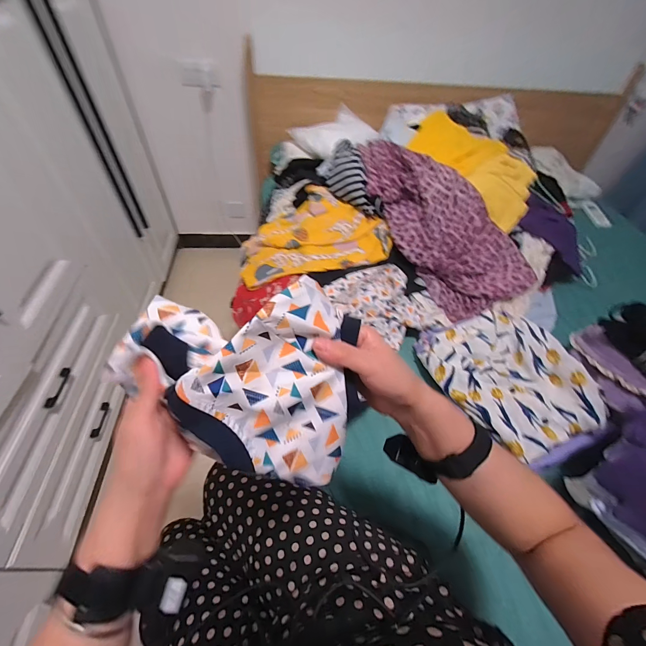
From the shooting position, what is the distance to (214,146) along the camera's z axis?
1.380 meters

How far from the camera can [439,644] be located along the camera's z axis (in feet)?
0.703

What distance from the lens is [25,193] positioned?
2.425 ft

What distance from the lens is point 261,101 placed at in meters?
1.232

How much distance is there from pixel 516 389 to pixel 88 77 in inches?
57.81

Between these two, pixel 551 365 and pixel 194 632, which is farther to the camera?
pixel 551 365

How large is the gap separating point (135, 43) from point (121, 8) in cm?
11.6

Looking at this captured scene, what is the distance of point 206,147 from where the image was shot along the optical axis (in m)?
1.373

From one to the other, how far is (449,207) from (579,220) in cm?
83.8

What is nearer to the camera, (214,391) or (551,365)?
(214,391)

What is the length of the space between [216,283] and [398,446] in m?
1.516

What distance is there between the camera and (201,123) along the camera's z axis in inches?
52.33

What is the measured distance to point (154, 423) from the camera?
26.9cm

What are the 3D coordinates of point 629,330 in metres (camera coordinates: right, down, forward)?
(0.594, 0.014, 0.585)

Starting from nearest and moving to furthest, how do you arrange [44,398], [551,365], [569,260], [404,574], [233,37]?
[404,574]
[551,365]
[44,398]
[569,260]
[233,37]

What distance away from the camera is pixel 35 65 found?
773 millimetres

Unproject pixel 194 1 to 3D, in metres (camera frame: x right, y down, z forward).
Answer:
(-0.572, -1.435, 1.346)

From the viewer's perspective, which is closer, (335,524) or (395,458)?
(395,458)

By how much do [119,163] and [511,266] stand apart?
1353 mm

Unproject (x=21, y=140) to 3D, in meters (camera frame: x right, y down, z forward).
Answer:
(-0.737, -0.446, 0.736)

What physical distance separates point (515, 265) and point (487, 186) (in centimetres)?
24.1

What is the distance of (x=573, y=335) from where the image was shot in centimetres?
67.0

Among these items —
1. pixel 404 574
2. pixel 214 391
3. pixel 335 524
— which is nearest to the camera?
pixel 214 391
